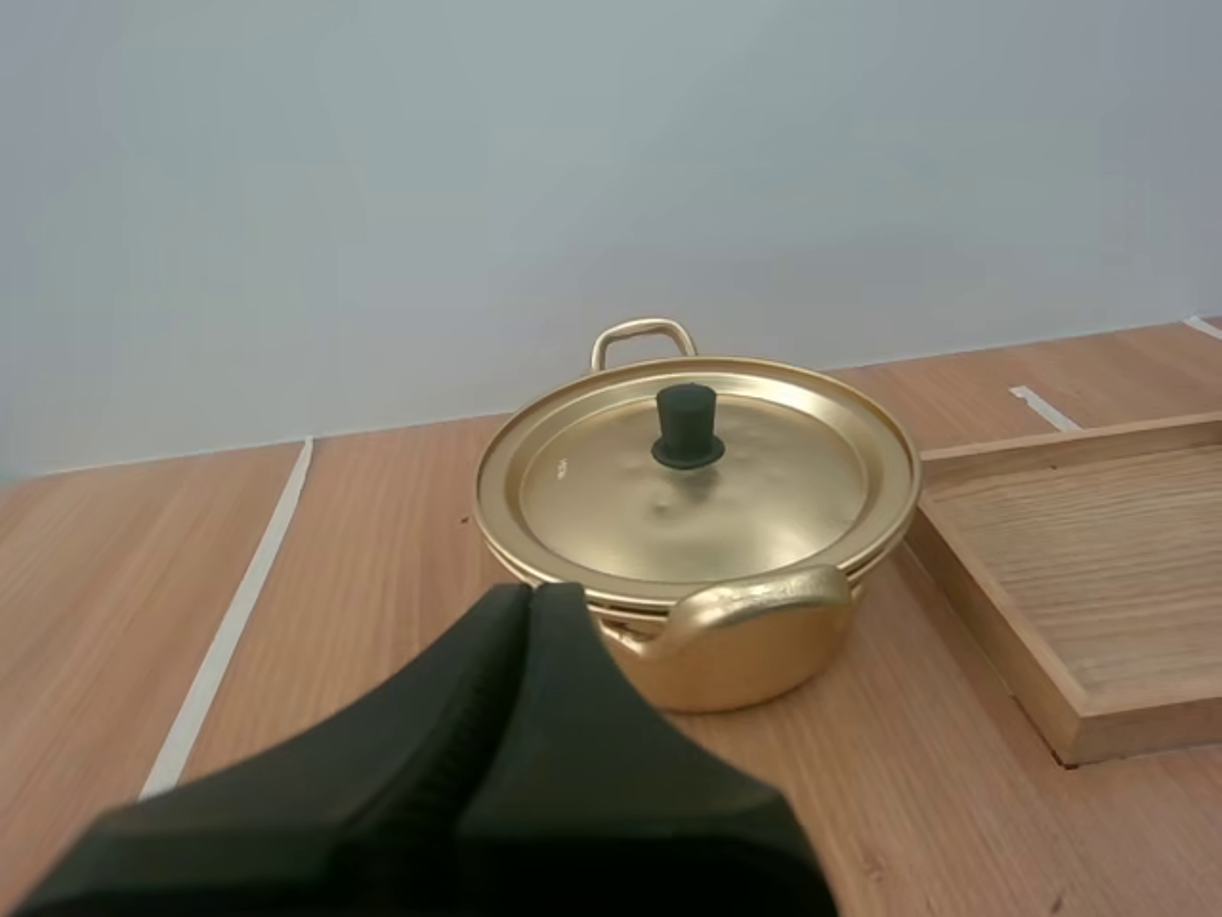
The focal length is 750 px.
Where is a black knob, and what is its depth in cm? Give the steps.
Pixel: (686, 425)
Opposite edges: (687, 383), (687, 469)
Apparent size = 469 - 383 = 86 px
Actual size ≈ 3.2 cm
Depth = focal length × actual size / apparent size = 750 × 3.2 / 86 = 27.9 cm
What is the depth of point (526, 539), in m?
0.262
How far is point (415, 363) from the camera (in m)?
0.477
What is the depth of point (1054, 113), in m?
0.441
